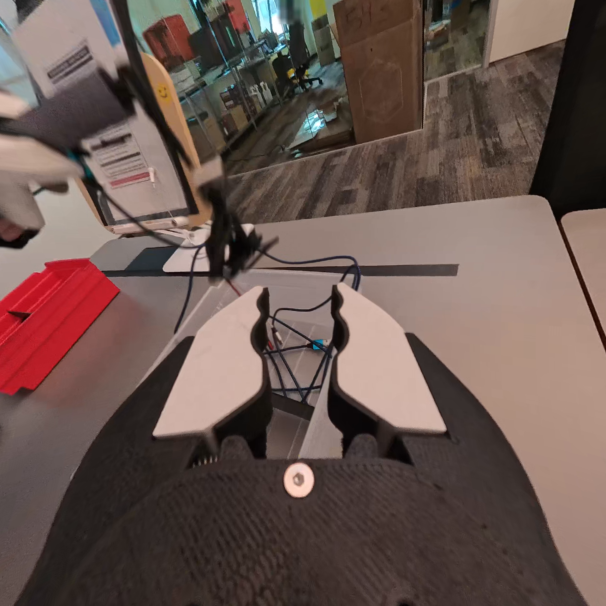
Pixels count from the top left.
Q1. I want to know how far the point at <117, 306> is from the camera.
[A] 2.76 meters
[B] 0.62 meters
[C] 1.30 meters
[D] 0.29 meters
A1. [B]

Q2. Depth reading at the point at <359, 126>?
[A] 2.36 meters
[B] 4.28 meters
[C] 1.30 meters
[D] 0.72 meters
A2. [A]

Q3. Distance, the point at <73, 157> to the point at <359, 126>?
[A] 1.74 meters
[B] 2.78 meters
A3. [B]

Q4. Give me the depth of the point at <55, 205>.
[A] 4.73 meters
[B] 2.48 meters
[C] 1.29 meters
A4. [B]

